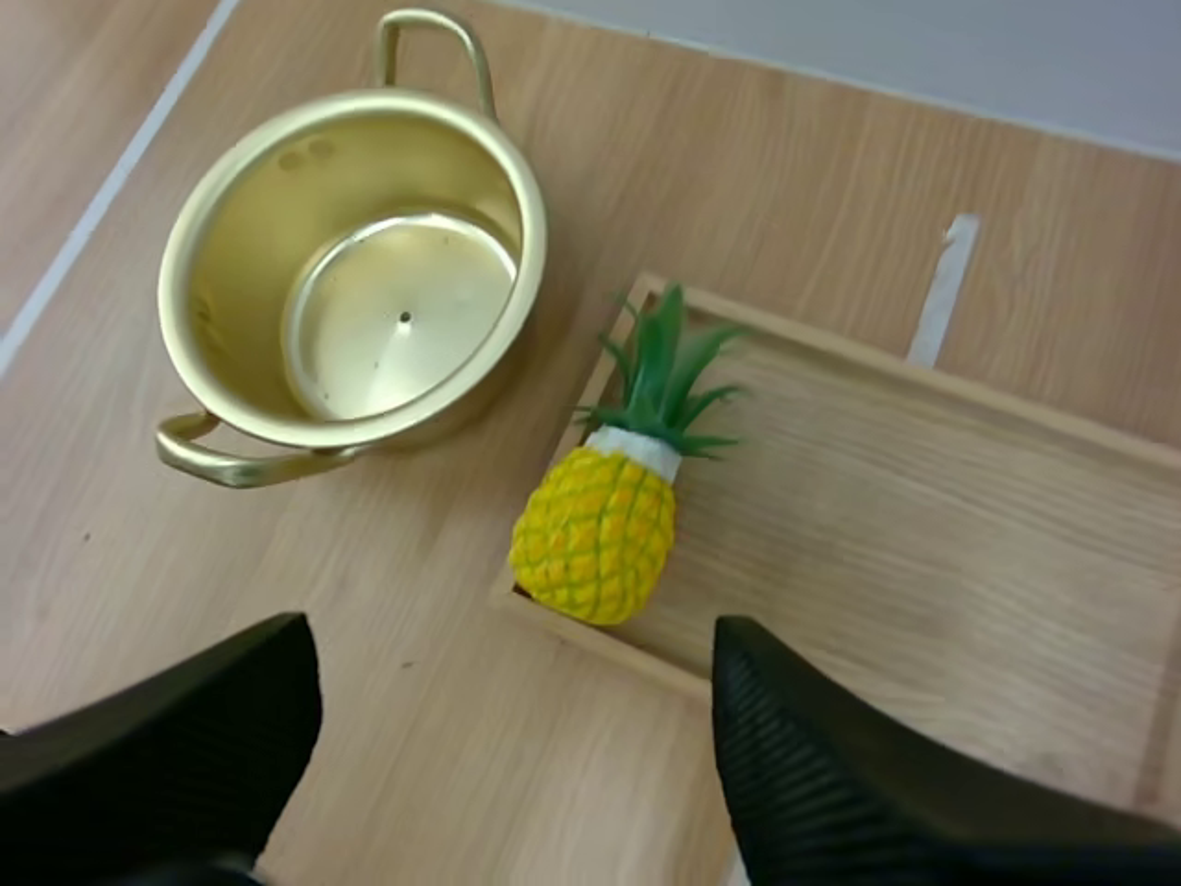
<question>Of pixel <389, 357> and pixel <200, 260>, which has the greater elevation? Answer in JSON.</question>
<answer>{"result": "pixel <200, 260>"}</answer>
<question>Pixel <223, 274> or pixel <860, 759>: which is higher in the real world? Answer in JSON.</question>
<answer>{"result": "pixel <860, 759>"}</answer>
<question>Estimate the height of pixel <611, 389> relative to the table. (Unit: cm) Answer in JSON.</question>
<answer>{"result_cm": 1.6}</answer>
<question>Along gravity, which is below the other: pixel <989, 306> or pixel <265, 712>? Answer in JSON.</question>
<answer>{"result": "pixel <989, 306>"}</answer>
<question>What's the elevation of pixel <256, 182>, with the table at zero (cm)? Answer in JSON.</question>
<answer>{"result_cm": 6.4}</answer>
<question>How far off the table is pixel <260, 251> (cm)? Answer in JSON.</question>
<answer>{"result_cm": 3.9}</answer>
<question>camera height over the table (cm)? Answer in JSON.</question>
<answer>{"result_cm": 31.2}</answer>
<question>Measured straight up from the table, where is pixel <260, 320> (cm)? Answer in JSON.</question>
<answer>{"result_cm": 2.5}</answer>
